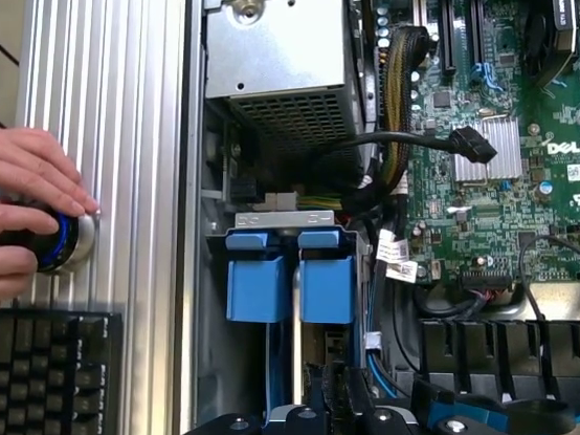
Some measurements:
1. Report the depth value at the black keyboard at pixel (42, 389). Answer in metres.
0.333
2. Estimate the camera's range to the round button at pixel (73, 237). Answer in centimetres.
36.6
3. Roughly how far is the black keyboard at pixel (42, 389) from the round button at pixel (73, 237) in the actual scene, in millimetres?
126
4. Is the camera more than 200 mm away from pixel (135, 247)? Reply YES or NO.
YES
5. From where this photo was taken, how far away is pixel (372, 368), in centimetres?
21.1
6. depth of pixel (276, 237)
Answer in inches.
7.3
